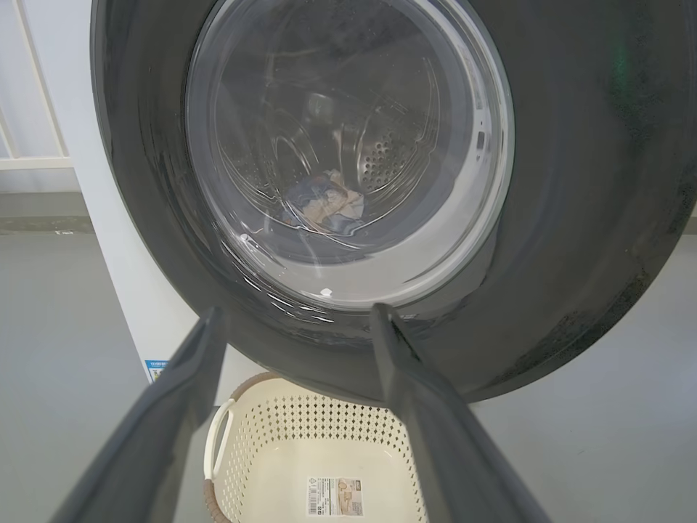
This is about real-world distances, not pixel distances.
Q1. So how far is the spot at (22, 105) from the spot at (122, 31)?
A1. around 102.8 centimetres

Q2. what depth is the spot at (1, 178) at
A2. around 101.4 centimetres

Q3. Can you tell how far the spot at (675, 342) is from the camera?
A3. around 80.6 centimetres

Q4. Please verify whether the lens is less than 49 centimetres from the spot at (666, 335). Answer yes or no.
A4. no

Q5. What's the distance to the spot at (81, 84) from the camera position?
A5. around 30.5 centimetres

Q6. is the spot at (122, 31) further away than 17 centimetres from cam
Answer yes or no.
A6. yes

